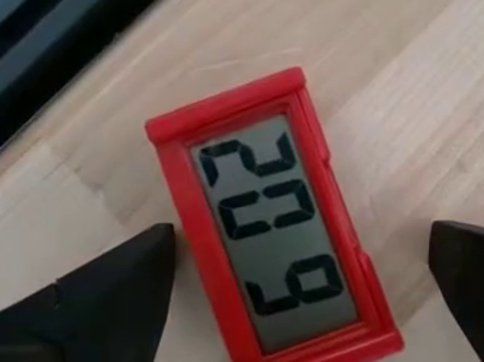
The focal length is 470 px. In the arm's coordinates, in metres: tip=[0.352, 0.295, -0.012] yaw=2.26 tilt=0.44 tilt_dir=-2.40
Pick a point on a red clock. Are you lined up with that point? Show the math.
Red clock: pixel (274, 232)
Going straight down, the gripper lands at: (310, 245)
Error right in the picture ≈ -0.007 m
Error up in the picture ≈ 0.004 m
Picture right, in the arm's axes = (cos(yaw), sin(yaw)) = (cos(2.26), sin(2.26)) = (-0.636, 0.772)
Picture up, in the arm's axes = (-sin(yaw), cos(yaw)) = (-0.772, -0.636)
Move = error right * picture right + error up * picture up = -0.007 * (-0.636, 0.772) + 0.004 * (-0.772, -0.636) = (0.001, -0.008) m
New position = tip + move = (0.352, 0.295) + (0.001, -0.008) = (0.353, 0.287) m
Distance to move = sqrt(0.001^2 + (-0.008)^2) = 0.008 m
Lined up (within 0.02 m)? 0.008 < 0.02, so yes
